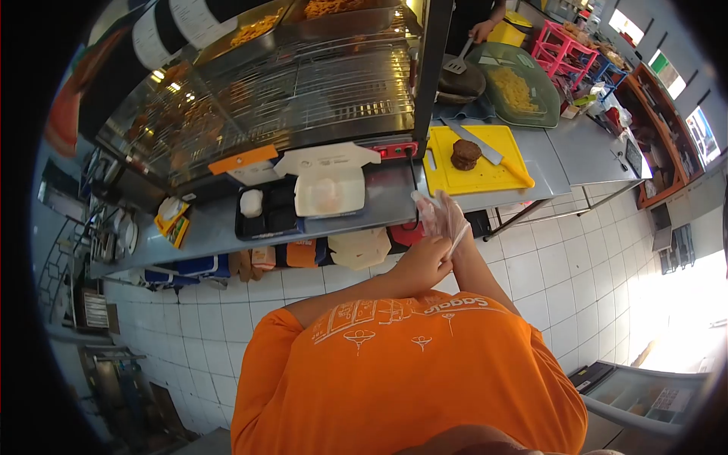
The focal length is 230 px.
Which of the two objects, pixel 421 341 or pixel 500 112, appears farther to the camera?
pixel 500 112

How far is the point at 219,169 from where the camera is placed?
49.5cm

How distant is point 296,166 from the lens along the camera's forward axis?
582 millimetres

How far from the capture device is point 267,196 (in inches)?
25.70

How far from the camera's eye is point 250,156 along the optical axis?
499mm

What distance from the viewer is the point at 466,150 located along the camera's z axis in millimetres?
622

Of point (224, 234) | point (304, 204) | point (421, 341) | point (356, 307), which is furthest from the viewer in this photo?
point (224, 234)

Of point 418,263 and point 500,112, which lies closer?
point 418,263

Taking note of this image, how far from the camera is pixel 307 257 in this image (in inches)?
51.14

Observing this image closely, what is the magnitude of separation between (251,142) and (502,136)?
80.3 centimetres

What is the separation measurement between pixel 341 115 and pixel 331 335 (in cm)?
57.0

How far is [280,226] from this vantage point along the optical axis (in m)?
0.651

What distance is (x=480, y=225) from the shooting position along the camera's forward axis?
4.616 feet

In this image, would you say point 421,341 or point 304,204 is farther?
point 304,204

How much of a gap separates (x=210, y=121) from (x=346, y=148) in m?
0.451

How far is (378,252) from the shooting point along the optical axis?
110.3 cm

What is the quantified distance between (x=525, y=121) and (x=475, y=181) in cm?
38.0

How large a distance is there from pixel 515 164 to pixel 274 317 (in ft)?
2.505

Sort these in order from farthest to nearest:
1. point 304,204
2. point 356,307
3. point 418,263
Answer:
point 304,204, point 418,263, point 356,307

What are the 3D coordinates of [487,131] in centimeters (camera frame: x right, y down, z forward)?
(34.3, -32.0, 69.3)

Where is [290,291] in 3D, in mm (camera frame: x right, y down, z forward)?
(-634, 428, 1396)

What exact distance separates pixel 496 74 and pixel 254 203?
103.8cm

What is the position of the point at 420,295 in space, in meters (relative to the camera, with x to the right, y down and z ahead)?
(0.055, 0.114, 0.371)
